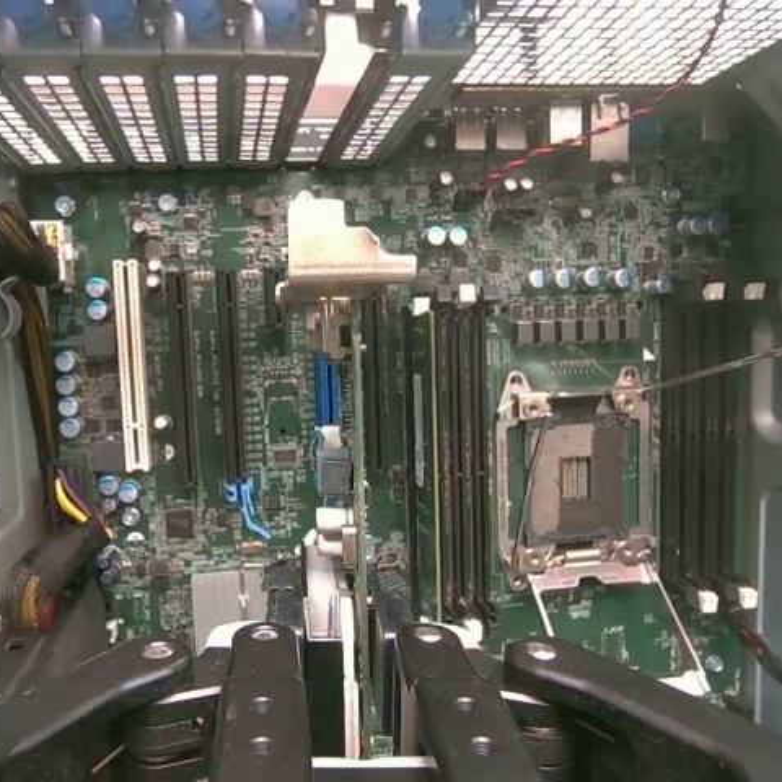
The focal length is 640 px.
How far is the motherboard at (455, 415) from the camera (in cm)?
29.1
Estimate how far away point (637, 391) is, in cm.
29.7
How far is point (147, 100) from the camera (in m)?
0.19
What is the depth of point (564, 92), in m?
0.25
